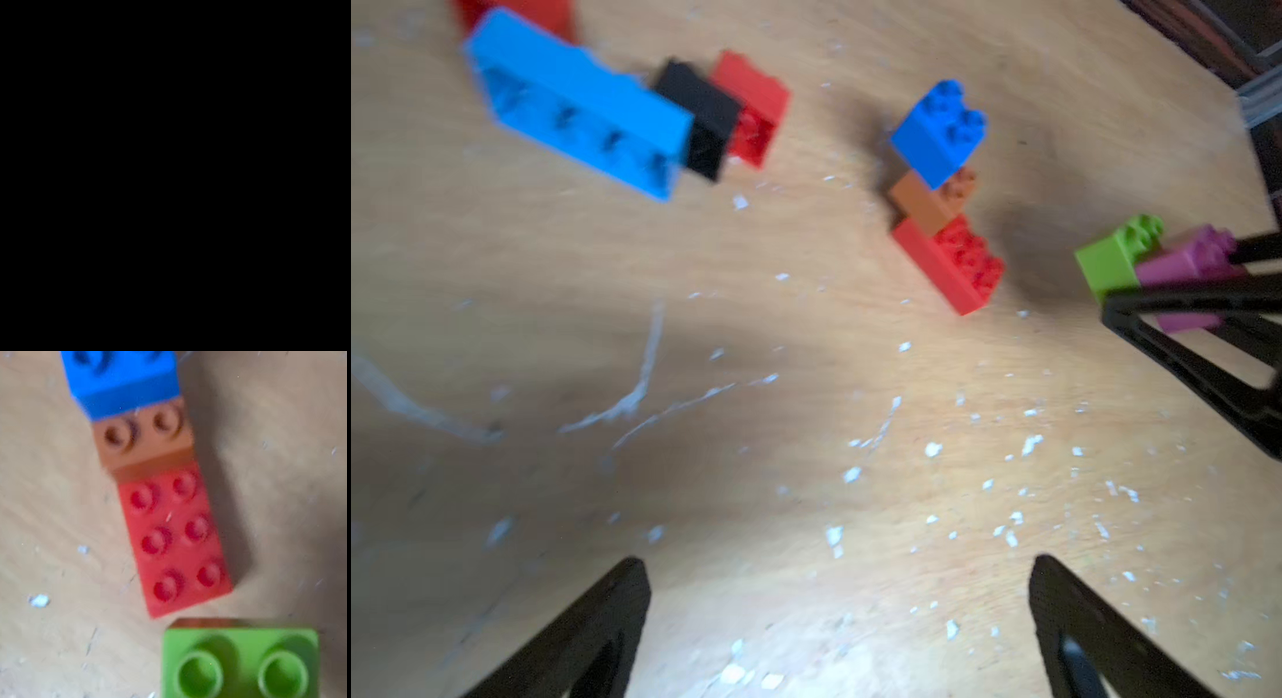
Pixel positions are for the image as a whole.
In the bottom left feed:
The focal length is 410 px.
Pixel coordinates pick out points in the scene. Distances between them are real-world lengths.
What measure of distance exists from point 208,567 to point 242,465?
0.164 ft

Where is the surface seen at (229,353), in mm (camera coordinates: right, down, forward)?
(26, -73, 186)

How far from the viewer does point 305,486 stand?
0.174 meters

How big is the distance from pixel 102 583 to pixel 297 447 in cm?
9.9

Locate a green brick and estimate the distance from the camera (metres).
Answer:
(239, 675), 0.081 metres

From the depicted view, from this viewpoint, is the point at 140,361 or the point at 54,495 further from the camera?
the point at 54,495

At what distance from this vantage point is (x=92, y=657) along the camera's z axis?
0.172m

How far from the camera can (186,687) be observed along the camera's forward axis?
0.080m

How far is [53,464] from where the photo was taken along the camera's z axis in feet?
0.605

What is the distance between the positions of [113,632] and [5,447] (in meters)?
0.087

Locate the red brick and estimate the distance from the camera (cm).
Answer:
(177,540), 15.5 cm

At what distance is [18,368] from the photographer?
19.2 centimetres

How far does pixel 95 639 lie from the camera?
172mm

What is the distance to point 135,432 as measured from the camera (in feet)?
0.464

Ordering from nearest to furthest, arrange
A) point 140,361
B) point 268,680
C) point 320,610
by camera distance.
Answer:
1. point 268,680
2. point 140,361
3. point 320,610

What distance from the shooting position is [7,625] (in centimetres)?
17.6

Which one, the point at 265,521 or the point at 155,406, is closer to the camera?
the point at 155,406

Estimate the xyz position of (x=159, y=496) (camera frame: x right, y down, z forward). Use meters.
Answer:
(-0.004, -0.010, 0.157)

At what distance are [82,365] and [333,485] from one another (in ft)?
0.366
